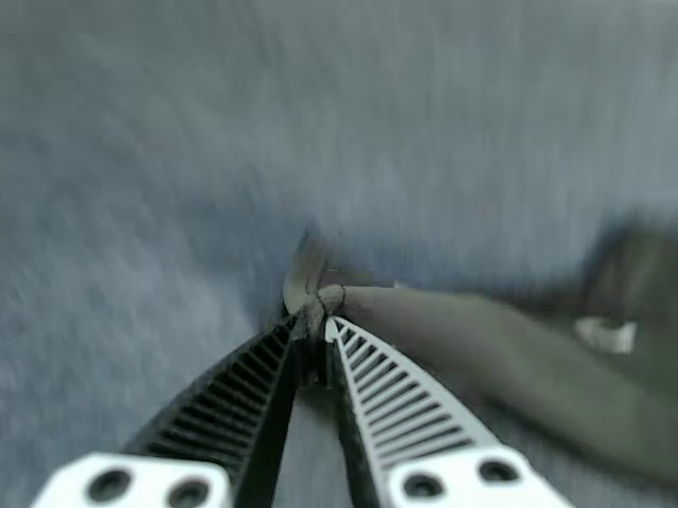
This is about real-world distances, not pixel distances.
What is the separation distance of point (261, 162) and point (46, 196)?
0.479 feet

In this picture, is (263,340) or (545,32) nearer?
(263,340)

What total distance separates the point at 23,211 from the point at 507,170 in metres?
0.32

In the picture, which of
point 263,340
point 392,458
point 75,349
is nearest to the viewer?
point 392,458

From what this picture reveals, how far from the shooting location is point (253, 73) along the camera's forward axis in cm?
33.3

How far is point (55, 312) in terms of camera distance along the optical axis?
311mm

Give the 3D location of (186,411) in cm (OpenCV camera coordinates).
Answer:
(-2.7, 3.1, 9.2)

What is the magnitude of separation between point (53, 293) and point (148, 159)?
10.7 centimetres

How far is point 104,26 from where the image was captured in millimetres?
334

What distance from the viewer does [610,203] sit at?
33.3cm

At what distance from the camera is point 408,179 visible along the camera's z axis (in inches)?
13.01

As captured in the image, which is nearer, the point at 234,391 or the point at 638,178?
the point at 234,391

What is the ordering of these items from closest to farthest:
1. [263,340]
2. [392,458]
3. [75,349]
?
[392,458] → [263,340] → [75,349]

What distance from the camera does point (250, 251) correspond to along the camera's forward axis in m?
0.32

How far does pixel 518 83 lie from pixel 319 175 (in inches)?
6.09

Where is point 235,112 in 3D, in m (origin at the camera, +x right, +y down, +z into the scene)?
(-0.065, -0.094, 0.332)

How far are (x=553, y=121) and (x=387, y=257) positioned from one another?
152 mm

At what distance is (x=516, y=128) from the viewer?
0.34 meters

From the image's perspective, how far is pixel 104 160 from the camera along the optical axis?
32.1cm

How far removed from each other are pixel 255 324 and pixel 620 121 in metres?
0.29

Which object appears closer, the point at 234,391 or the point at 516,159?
the point at 234,391

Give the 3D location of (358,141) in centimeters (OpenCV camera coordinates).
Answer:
(1.9, -7.5, 33.1)

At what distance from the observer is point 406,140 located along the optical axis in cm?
33.2
